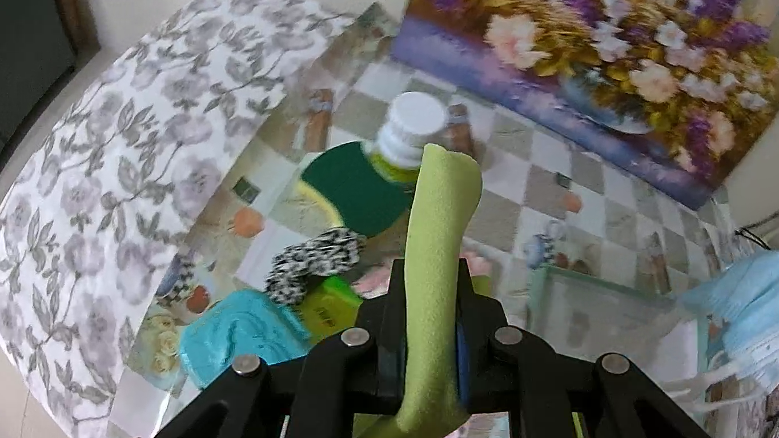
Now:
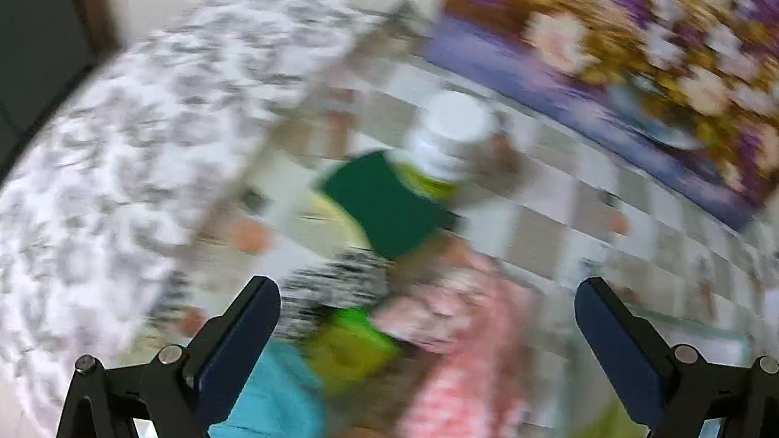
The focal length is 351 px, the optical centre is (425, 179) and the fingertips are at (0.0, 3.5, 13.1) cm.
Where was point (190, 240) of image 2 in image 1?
[190, 228]
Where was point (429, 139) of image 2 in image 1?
[394, 132]
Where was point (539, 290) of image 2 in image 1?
[497, 261]
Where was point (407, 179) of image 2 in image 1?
[380, 167]
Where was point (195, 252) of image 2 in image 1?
[196, 238]
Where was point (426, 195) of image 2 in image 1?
[396, 181]
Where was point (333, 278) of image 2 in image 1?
[315, 251]
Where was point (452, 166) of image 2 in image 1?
[415, 155]
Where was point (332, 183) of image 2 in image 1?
[314, 173]
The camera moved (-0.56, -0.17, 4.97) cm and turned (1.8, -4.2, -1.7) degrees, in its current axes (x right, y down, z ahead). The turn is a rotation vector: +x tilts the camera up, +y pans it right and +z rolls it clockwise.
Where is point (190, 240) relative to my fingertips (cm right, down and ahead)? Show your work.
Match in image 1: (190, 228)
Lens distortion: noticeable, but triangulation still works here
With the camera's turn undone = (190, 228) rotated by (-1.8, 4.2, 1.7) degrees = (223, 230)
Parallax in x = 223 - 190 = 33 px
Pixels from centre = 223 - 425 = -202 px
Depth = (focal length · move right - pixels from centre · move ahead) / parallax = (351 · (-0.56) - (-202) · 4.97) / 33 = (-196.56 - (-1003.94)) / 33 = 807.38 / 33 = 24.5 cm
Right of the camera ≈ -19.8 cm
Down from the camera ≈ 5.1 cm
Offset = (right, down, depth) - fingertips = (-19.8, 5.1, 24.5) - (0.0, 3.5, 13.1) = (-19.8, 1.6, 11.4) cm
Between the fingers? no
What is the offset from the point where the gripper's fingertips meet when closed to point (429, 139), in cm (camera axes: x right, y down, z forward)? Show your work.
Match in image 1: (394, 132)
Lens distortion: small
With the camera's turn undone = (394, 132) rotated by (-1.8, 4.2, 1.7) degrees = (421, 143)
Parallax in x = 421 - 429 = -8 px, too small to triangulate
Depth ≈ 25.8 cm
Right of the camera = (x - centre x) · depth / focal length = (429 - 425) · 25.8 / 351 = 0.3 cm
Down from the camera = (y - centre y) · depth / focal length = (139 - 179) · 25.8 / 351 = -2.9 cm
Offset = (right, down, depth) - fingertips = (0.3, -2.9, 25.8) - (0.0, 3.5, 13.1) = (0.3, -6.4, 12.7) cm
Between the fingers? no
